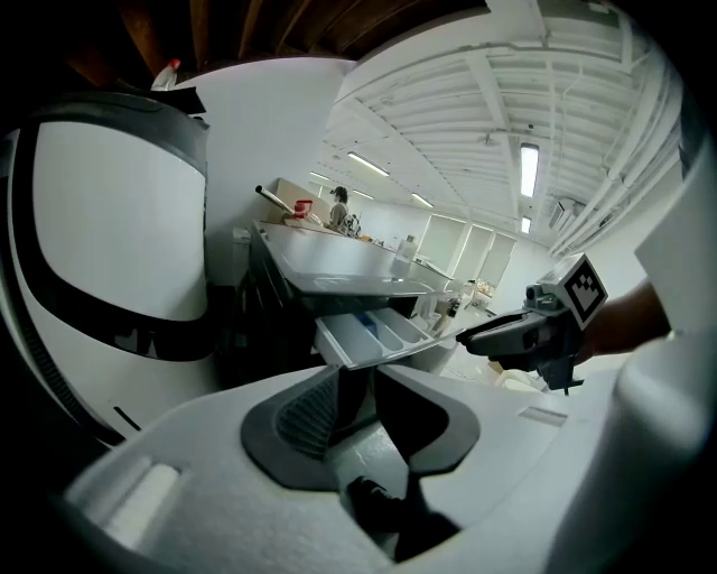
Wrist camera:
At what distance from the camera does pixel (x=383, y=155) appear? approximately 3.3 metres
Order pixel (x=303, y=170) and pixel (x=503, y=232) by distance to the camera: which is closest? pixel (x=303, y=170)
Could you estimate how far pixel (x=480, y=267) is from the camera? approximately 5.1 metres
